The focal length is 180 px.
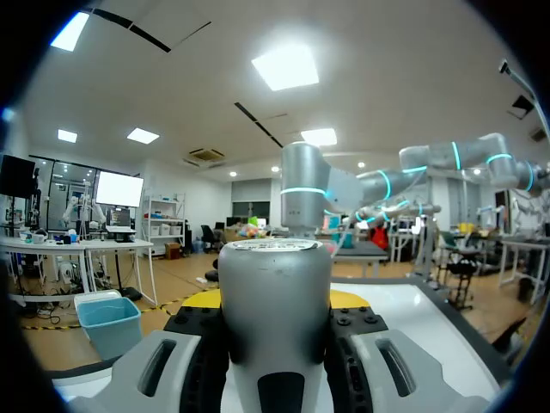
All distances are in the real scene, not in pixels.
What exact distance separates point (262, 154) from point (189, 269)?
9.870 ft

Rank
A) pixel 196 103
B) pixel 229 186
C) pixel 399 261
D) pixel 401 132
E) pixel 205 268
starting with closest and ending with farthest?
pixel 196 103 → pixel 401 132 → pixel 205 268 → pixel 399 261 → pixel 229 186

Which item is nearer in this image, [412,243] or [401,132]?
[401,132]

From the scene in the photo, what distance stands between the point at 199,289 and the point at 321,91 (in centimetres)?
317.3

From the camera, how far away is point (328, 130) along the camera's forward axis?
290.9 cm

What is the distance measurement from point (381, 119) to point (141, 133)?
426.9cm

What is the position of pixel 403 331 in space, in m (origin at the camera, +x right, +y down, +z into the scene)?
(0.285, 0.273, 0.277)

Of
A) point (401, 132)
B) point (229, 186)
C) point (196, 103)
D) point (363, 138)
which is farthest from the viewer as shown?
point (229, 186)

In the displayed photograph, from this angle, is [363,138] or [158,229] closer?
[363,138]

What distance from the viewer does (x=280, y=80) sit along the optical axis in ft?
5.38

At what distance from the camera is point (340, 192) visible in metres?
0.41

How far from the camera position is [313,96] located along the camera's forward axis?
2.04m

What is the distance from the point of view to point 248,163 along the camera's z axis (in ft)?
14.77

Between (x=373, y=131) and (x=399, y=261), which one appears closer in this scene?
(x=373, y=131)

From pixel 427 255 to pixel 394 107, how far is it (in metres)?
2.06

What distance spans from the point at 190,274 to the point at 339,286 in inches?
118.97

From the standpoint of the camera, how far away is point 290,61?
134.5 centimetres

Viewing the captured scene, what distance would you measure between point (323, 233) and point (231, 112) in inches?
145.75

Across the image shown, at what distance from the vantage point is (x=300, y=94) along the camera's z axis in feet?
6.56

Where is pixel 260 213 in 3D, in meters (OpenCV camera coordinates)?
(-0.564, 0.029, 5.565)

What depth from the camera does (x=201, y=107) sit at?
215.9 cm

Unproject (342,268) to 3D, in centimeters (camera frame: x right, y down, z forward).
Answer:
(134.9, 117.7, 360.5)

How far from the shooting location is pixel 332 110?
231.5 centimetres
